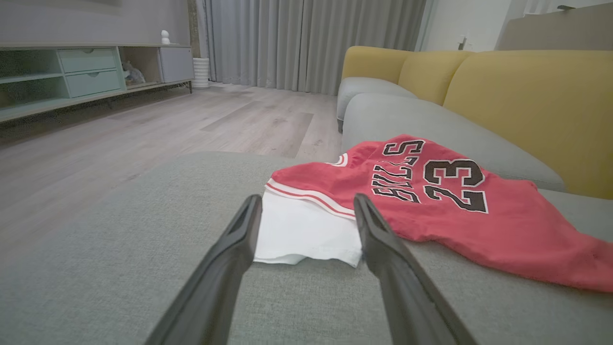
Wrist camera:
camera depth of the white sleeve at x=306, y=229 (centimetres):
24.8
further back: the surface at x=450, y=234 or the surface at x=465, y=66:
surface at x=465, y=66
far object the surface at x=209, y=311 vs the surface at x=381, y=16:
surface at x=381, y=16
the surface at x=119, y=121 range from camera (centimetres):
164.3
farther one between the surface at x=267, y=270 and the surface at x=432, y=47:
surface at x=432, y=47
